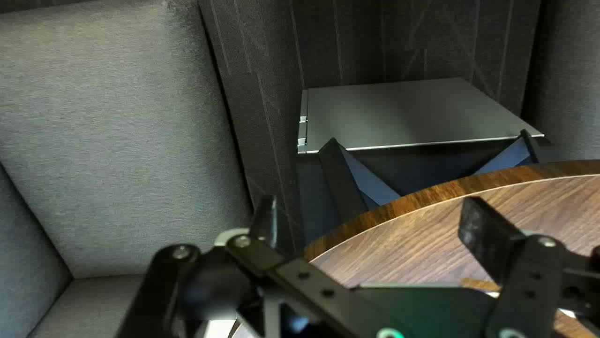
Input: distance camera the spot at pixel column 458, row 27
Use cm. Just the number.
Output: 109
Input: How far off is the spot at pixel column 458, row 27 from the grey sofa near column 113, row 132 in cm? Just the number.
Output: 109
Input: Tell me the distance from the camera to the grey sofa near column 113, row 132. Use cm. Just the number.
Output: 97
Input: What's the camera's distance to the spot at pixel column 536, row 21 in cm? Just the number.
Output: 109
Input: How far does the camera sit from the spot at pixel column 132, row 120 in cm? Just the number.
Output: 95
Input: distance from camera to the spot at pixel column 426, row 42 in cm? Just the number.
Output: 112
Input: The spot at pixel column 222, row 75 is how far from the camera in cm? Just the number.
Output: 124
